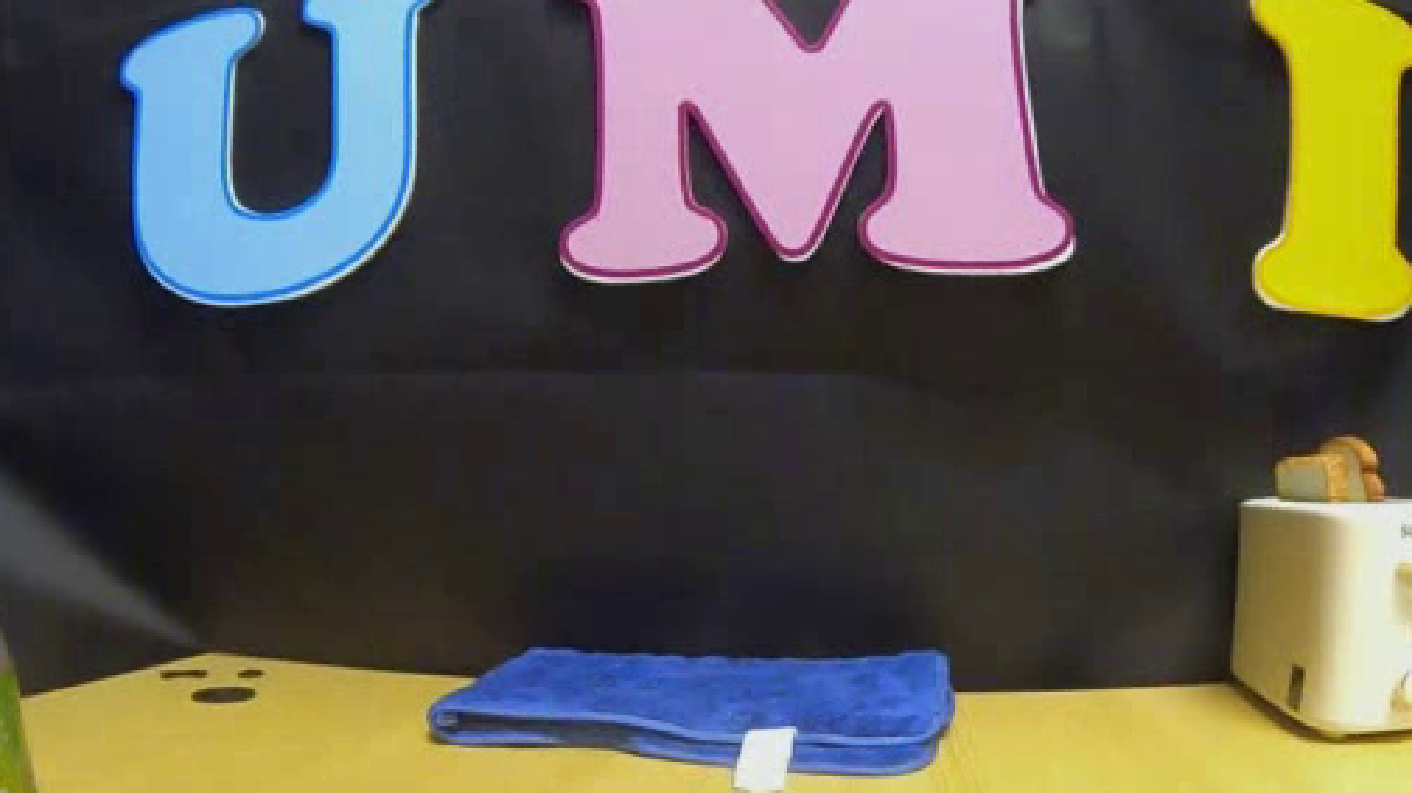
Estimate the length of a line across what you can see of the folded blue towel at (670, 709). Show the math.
Actual size ≈ 37.1 cm
Edges: (432, 708), (951, 712)
Size in the image = √((951 - 432)² + (712 - 708)²) = 519 px
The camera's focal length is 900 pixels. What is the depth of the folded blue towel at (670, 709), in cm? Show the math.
Distance = focal length × actual size / size in the image = 900 × 37.1 / 519 = 64.3 cm
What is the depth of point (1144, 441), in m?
0.645
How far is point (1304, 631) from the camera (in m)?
0.515
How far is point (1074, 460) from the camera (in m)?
0.659
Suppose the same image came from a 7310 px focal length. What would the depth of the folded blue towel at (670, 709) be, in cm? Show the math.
Distance = focal length × actual size / size in the image = 7310 × 37.1 / 519 = 522.5 cm
